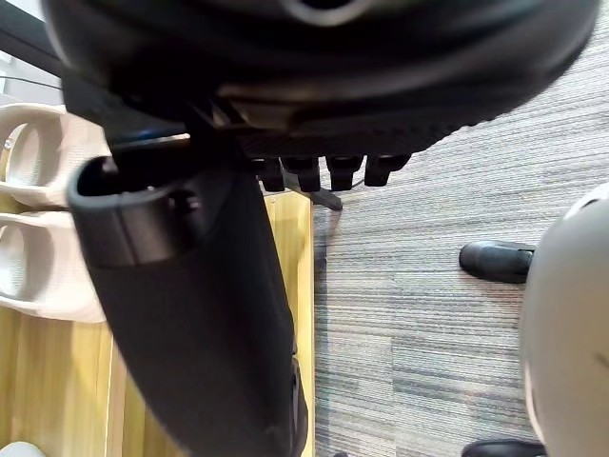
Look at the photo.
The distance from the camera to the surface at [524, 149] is fifty centimetres.
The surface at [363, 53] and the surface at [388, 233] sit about fifty-eight centimetres from each other.
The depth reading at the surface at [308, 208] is fifty-eight centimetres.
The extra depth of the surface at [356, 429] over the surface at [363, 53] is fifty-four centimetres.
